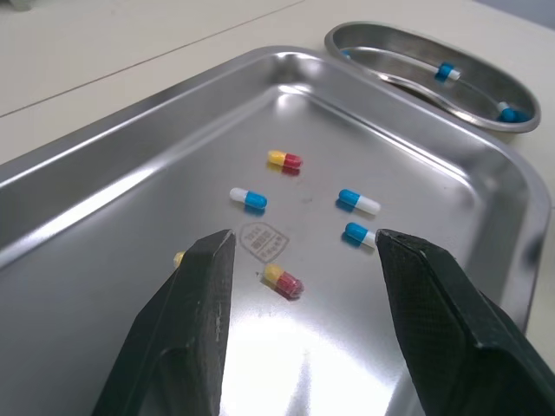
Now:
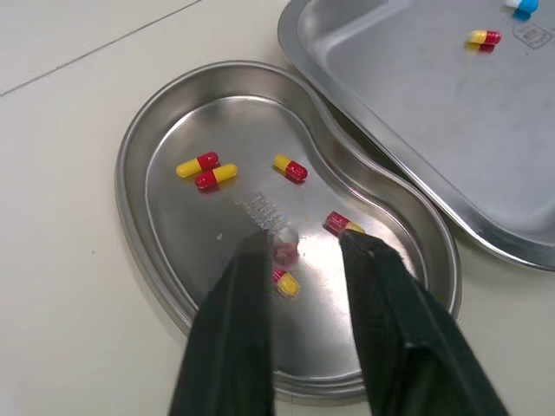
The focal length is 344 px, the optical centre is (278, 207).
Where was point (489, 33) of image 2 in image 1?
hidden
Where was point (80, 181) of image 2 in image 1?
out of view
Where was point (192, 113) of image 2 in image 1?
out of view
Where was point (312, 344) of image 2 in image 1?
out of view
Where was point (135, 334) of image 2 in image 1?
out of view
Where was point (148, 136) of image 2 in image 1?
out of view
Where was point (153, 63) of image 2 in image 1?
out of view
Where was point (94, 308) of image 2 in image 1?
out of view
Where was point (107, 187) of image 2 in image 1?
out of view
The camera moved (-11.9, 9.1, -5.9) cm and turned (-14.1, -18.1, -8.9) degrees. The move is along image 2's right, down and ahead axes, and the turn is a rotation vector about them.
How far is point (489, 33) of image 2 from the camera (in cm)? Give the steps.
In image 1: hidden, so can't triangulate
Estimated depth ≈ 21.5 cm
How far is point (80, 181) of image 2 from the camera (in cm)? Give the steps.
In image 1: out of view, so can't triangulate
Estimated depth ≈ 18.2 cm
